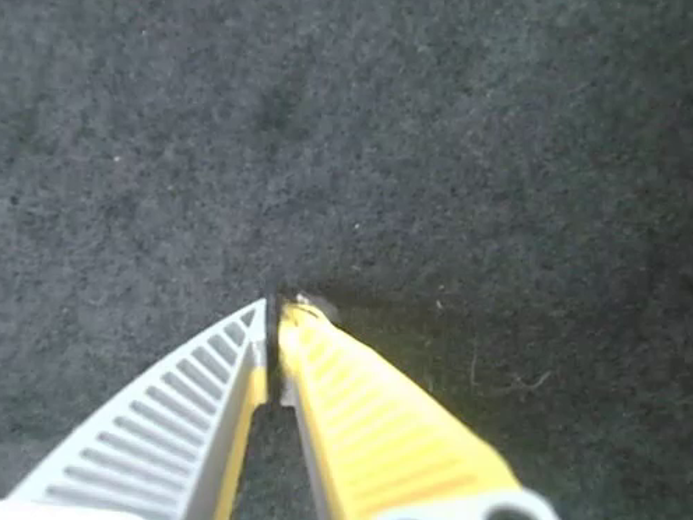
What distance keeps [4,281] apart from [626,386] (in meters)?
0.124

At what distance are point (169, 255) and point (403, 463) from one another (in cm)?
6.3

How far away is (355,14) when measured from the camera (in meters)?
0.114

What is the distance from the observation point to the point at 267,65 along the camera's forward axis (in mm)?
116

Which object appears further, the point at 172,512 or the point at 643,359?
the point at 643,359

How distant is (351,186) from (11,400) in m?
0.083

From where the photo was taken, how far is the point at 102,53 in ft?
0.378

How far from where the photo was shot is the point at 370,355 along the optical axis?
106 mm

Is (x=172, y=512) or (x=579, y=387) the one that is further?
(x=579, y=387)

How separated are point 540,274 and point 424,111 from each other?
38 millimetres

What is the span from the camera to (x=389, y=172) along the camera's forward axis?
0.120 metres

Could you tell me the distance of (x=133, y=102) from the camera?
117 millimetres

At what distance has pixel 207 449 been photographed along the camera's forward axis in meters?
0.086

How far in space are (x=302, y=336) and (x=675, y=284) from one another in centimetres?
7.2

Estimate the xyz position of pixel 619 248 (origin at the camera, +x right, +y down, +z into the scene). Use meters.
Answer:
(0.051, -0.002, 0.124)

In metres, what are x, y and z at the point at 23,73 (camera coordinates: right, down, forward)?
(-0.061, -0.035, 0.116)

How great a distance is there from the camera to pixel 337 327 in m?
0.125

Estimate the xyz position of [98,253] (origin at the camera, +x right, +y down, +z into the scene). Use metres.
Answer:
(-0.049, -0.001, 0.123)

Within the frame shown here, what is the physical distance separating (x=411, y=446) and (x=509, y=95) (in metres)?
0.066

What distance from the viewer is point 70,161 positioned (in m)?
0.119

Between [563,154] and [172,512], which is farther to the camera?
[563,154]
